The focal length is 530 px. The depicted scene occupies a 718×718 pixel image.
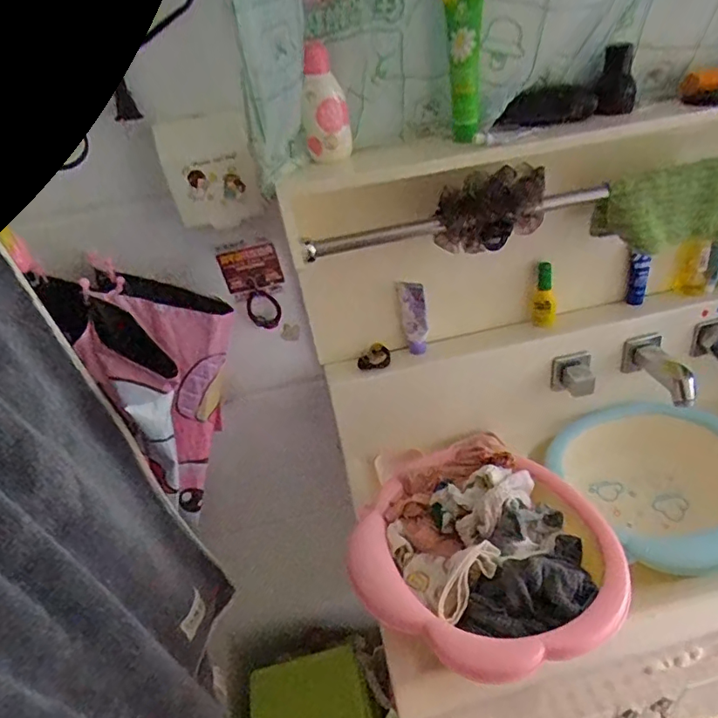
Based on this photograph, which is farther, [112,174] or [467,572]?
[112,174]

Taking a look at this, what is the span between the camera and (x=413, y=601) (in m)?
0.51

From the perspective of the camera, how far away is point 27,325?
0.54 meters

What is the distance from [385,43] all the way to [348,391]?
0.46 metres

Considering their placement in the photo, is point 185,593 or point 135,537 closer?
point 135,537

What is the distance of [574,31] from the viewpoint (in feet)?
1.87

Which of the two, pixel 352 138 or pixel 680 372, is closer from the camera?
pixel 352 138

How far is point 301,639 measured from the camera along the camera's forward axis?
1156mm

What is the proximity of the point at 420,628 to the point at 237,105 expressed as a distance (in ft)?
1.85

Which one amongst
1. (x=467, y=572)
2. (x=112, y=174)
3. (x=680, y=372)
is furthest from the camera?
(x=680, y=372)

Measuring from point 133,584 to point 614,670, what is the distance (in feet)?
1.79

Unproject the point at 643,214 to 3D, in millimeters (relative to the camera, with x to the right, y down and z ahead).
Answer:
(365, -184, 672)

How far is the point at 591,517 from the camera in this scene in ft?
1.90

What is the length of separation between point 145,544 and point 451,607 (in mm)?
381

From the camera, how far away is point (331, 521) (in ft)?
3.56

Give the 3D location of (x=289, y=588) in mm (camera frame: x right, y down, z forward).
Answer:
(-153, 509, 1150)

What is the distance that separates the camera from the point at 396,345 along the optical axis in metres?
0.81

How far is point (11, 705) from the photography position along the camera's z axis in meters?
0.36

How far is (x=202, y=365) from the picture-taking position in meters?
0.66

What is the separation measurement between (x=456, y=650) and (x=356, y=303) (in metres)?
0.46

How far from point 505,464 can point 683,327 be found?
0.41 m

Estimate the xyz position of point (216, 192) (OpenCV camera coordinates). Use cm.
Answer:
(-15.6, -18.3, 62.7)

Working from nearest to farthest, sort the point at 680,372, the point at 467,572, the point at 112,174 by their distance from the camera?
the point at 467,572 < the point at 112,174 < the point at 680,372
